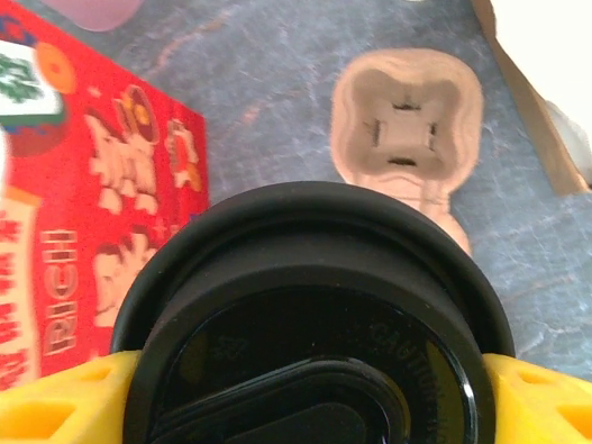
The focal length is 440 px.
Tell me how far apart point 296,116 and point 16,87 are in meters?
0.236

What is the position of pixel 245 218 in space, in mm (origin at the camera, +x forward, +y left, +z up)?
(86, 10, 1)

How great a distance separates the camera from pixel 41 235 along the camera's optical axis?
212mm

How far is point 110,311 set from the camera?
25.3 centimetres

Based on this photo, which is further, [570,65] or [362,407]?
[570,65]

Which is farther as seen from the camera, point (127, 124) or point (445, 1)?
point (445, 1)

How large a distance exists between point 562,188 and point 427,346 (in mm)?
308

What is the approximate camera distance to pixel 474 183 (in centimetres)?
35.8

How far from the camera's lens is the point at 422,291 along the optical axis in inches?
2.99

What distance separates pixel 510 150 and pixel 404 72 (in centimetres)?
11.5

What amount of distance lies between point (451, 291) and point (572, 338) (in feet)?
1.040

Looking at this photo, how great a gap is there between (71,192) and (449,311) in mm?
216

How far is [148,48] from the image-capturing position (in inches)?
17.49

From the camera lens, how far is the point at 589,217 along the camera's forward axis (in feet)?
1.097

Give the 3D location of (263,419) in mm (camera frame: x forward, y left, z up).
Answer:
(81, 6, -36)

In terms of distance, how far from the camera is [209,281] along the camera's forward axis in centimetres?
7.7

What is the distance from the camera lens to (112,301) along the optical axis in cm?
25.6

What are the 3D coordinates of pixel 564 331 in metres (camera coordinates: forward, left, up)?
(0.337, -0.212, -0.086)

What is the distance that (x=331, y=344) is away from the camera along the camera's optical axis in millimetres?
80

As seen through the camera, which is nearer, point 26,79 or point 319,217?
point 319,217

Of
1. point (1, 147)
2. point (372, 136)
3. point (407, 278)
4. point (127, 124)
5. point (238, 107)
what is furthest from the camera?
point (238, 107)

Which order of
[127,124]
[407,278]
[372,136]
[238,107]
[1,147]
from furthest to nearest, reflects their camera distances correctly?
1. [238,107]
2. [372,136]
3. [127,124]
4. [1,147]
5. [407,278]

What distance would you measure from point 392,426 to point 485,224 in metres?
0.310
